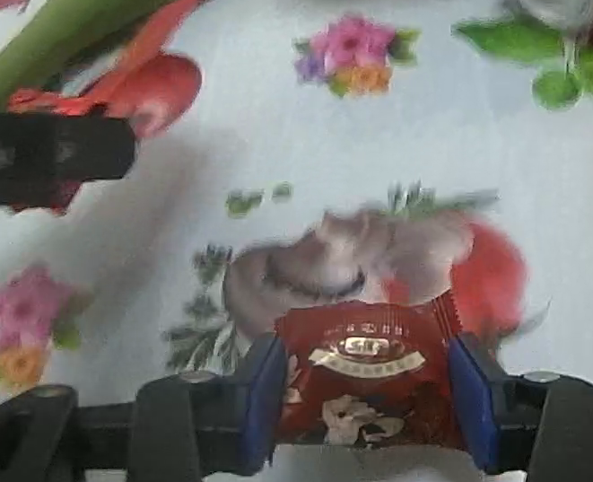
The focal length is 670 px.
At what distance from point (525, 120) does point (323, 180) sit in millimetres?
87

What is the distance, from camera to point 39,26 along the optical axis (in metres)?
0.322

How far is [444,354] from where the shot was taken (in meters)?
0.148

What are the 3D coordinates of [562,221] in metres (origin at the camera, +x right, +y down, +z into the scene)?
(0.094, -0.006, 0.224)

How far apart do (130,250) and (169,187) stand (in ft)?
0.108

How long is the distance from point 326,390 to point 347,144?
141 millimetres

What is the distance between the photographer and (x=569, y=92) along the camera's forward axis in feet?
0.865

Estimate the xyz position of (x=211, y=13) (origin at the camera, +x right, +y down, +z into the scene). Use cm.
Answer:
(-4.7, -12.1, 34.2)

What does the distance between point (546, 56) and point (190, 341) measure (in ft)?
0.649

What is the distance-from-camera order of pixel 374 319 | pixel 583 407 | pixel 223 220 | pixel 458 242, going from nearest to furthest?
pixel 583 407
pixel 374 319
pixel 458 242
pixel 223 220

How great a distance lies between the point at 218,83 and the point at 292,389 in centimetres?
19.3

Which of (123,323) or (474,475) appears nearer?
(474,475)

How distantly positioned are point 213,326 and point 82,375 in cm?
5.1

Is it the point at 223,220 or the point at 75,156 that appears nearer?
the point at 75,156

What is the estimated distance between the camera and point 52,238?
26.6 centimetres

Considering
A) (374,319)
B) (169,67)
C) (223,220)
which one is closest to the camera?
(374,319)

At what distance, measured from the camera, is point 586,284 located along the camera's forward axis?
0.207 m

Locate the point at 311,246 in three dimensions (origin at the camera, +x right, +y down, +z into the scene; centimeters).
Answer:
(0.5, 0.2, 23.9)

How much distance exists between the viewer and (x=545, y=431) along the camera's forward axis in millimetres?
86

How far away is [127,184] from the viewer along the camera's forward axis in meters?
0.276

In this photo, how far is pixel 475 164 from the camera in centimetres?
24.8

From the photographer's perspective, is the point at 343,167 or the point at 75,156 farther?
the point at 343,167

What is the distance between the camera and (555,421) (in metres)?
0.088
